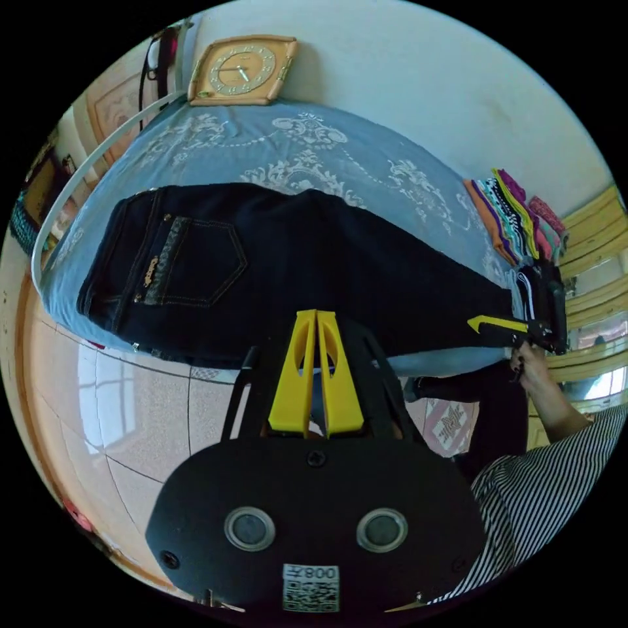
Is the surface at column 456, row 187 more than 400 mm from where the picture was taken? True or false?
True.
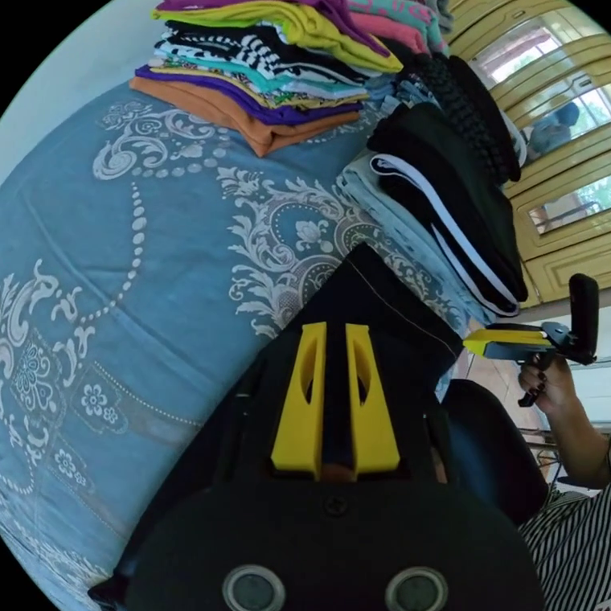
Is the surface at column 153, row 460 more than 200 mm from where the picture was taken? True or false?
True.
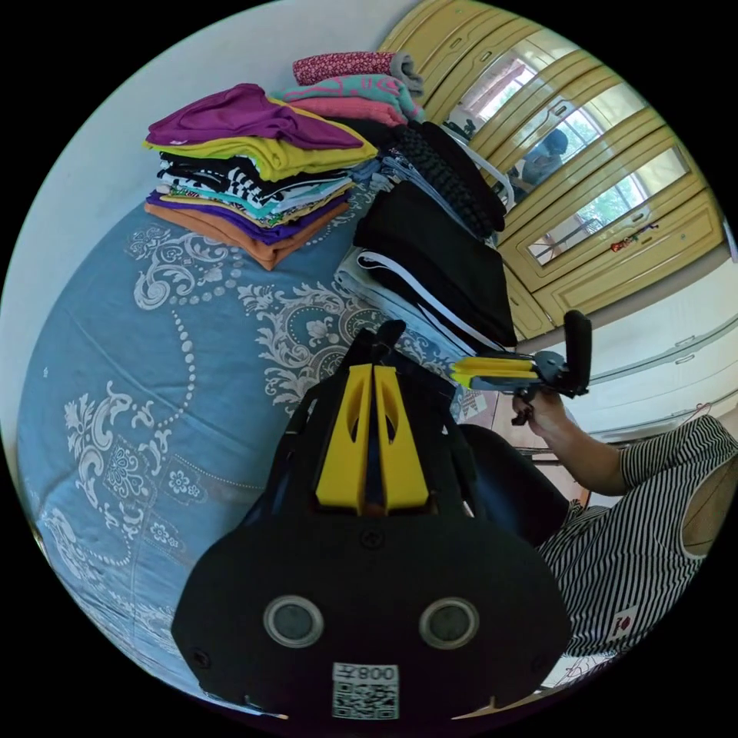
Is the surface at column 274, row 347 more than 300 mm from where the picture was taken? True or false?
True.
